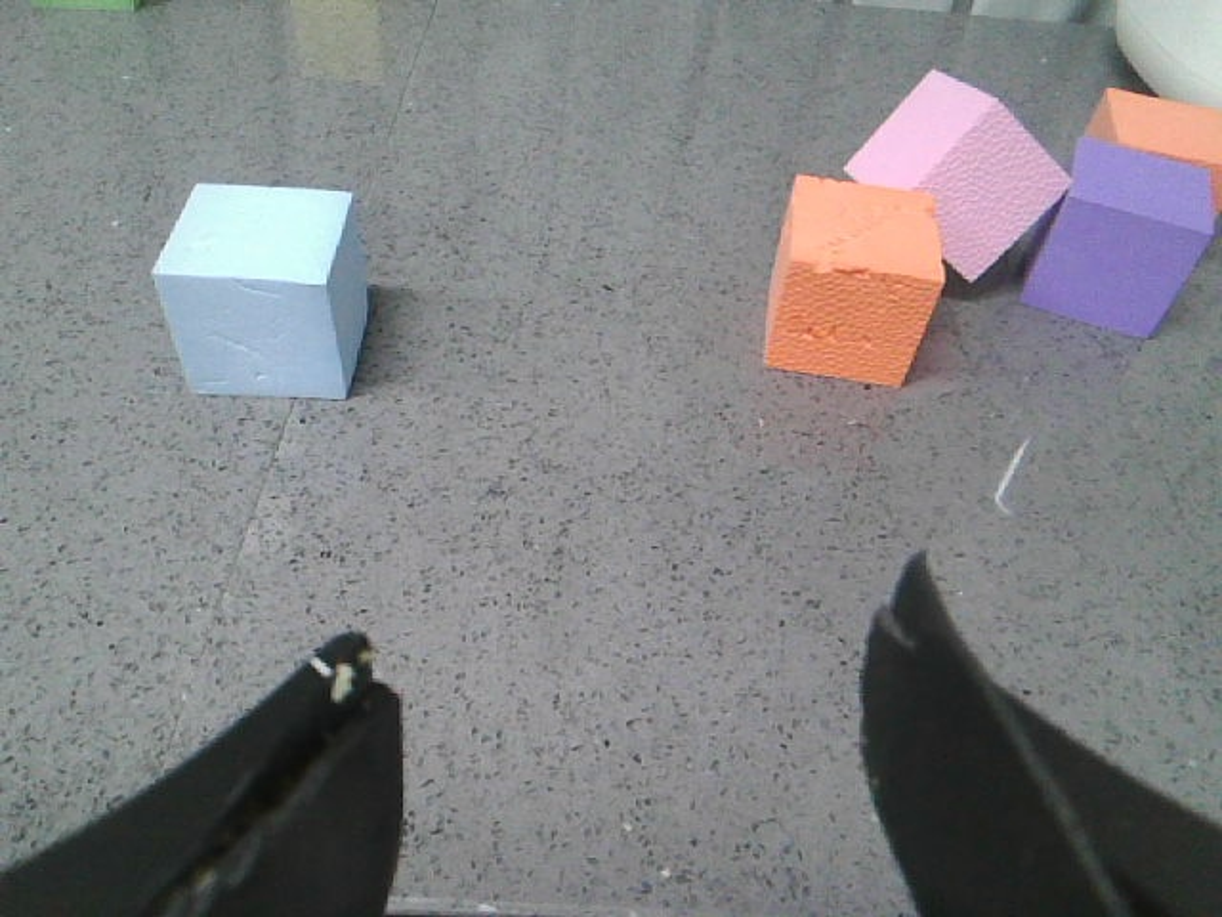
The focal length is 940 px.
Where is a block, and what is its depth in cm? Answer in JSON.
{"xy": [951, 144], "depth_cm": 40.1}
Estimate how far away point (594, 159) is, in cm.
51.7
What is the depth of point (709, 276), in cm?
45.2
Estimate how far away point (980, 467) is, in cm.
37.8
